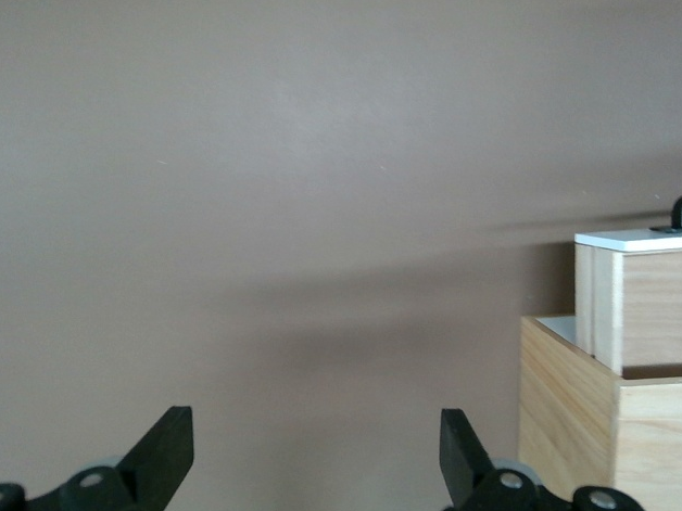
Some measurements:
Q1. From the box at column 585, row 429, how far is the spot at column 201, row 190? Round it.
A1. roughly 20 inches

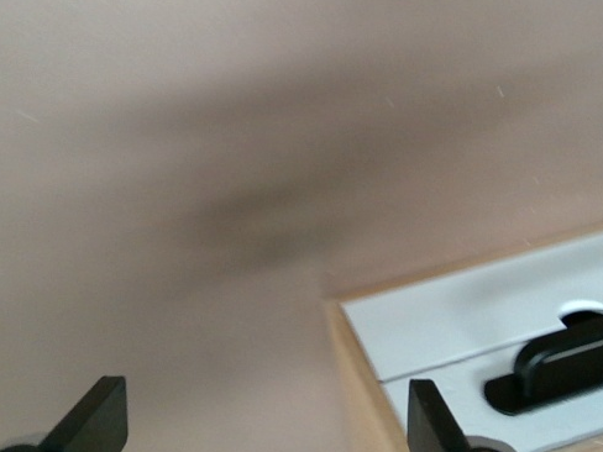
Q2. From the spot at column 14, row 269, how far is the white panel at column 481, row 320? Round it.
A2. roughly 14 inches

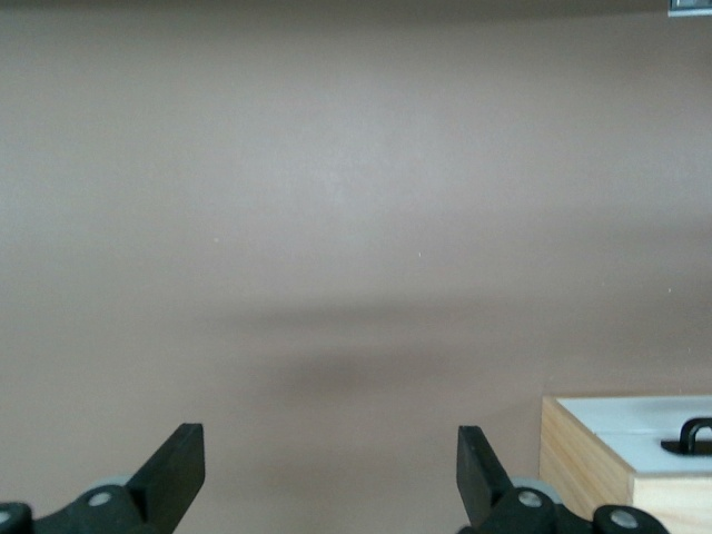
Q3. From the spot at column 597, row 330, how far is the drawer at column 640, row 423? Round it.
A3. roughly 5 inches

